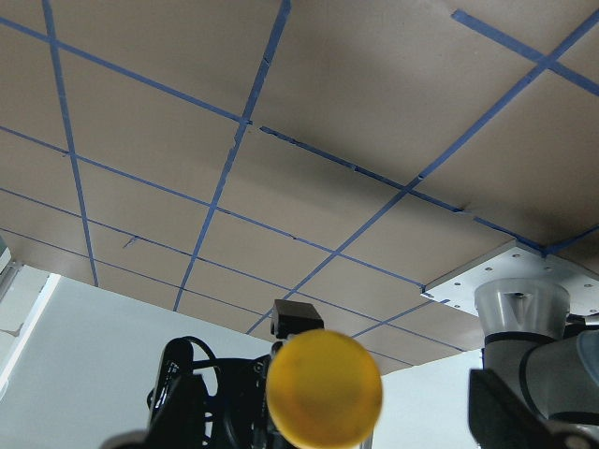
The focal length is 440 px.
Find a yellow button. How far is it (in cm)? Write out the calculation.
Position in the image: (323, 381)
Opposite edges: (266, 389), (381, 389)
Size in pixels = 381 − 266 = 115 px
True size ≈ 3.9 cm
Depth = focal length × true size / size in pixels = 440 × 3.9 / 115 = 14.9 cm
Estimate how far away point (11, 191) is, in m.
0.878
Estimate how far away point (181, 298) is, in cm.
123.4
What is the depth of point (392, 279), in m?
0.851
